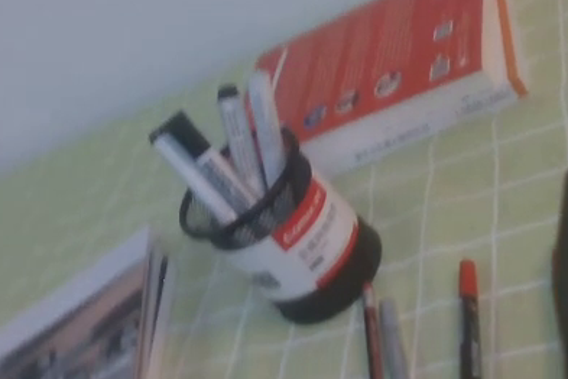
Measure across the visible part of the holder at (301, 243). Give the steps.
Actual size ≈ 7.4 cm
Edges: (242, 271), (334, 192)
Size in the image = sqrt((334 - 242)^2 + (271 - 192)^2) = 121 px
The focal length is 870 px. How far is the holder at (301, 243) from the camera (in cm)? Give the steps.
Depth = focal length * actual size / size in the image = 870 * 7.4 / 121 = 53.2 cm
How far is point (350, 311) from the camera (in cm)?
53.6
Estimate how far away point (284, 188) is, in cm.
51.5
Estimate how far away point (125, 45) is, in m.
0.95
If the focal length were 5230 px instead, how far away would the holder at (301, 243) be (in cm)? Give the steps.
Depth = focal length * actual size / size in the image = 5230 * 7.4 / 121 = 319.9 cm
